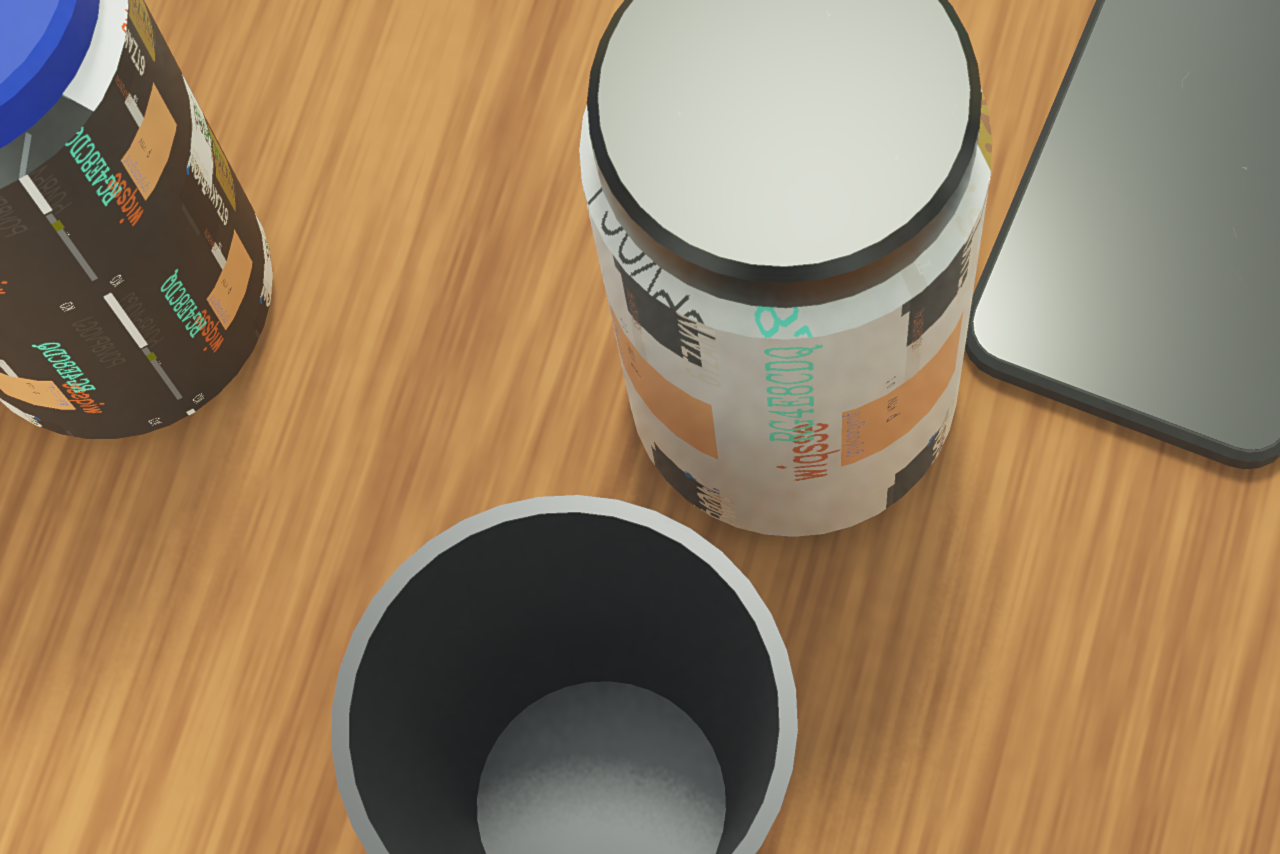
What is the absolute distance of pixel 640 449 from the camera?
0.55 m

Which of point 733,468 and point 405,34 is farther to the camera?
point 405,34

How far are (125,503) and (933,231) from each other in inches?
8.28

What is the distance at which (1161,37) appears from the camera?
1.837 feet

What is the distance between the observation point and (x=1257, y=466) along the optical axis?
1.756 feet

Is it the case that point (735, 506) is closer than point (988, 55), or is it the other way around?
point (735, 506)

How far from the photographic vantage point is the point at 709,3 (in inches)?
16.58

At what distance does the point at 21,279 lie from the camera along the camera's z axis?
466 millimetres

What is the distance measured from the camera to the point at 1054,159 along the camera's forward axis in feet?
1.81

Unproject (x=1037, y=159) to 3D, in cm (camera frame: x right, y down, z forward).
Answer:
(8.3, -5.6, 55.3)

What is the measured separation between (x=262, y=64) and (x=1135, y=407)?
0.20 metres

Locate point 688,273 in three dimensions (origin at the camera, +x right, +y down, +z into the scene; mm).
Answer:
(8, -24, 415)

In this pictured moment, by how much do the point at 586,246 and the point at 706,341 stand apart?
0.439 ft

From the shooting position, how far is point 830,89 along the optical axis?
41.5 cm

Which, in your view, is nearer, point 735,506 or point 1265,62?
point 735,506

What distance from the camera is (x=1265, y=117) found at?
1.814 feet

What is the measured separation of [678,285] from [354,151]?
0.549 ft
